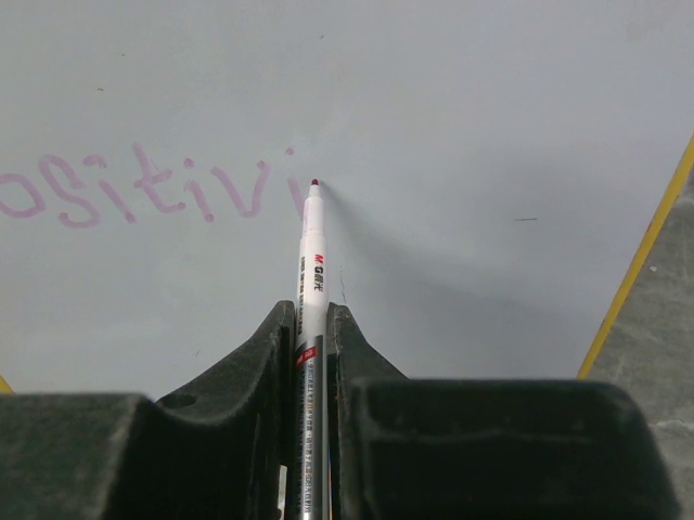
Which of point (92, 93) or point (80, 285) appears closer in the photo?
point (92, 93)

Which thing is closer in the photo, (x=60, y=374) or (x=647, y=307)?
(x=60, y=374)

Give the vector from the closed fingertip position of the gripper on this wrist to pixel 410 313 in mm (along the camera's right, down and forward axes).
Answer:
(43, 10, 102)

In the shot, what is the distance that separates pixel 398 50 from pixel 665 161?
0.13m

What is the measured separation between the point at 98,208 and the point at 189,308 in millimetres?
66

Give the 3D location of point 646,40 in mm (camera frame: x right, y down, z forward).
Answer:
(106, -78, 167)

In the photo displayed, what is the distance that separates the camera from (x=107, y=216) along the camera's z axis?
0.19 meters

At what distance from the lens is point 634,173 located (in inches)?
8.02

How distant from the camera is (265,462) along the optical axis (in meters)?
0.10

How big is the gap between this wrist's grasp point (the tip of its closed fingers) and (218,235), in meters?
0.08

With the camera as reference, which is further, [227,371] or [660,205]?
[660,205]

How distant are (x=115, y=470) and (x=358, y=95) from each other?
0.16 metres

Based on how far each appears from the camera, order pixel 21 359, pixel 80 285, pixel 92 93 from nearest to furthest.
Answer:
pixel 92 93 → pixel 80 285 → pixel 21 359

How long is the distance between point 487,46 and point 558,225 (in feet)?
0.31

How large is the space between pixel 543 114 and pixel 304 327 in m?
0.13

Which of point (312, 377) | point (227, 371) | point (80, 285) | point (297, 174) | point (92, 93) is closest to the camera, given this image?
point (227, 371)

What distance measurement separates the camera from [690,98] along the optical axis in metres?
0.18

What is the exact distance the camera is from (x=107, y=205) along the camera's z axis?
190 mm

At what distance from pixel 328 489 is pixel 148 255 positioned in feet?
0.48

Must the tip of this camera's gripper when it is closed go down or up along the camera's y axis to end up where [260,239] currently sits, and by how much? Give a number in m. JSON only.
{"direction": "up", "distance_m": 0.027}

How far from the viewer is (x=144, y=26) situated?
0.15m

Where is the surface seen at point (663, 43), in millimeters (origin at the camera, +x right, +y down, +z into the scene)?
(112, -77, 169)

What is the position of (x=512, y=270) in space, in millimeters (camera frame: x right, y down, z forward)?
(82, 5, 237)

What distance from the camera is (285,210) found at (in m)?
0.20

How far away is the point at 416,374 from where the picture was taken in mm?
286

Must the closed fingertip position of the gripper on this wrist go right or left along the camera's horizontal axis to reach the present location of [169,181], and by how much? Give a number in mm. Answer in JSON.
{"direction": "left", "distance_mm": 61}

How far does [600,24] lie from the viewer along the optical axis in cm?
16.2
